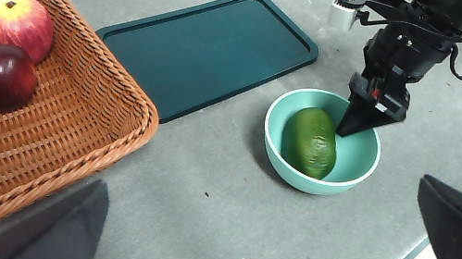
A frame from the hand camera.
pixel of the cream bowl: Not in view
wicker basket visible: True
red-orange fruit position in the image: 15,24
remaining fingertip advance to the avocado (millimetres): 275
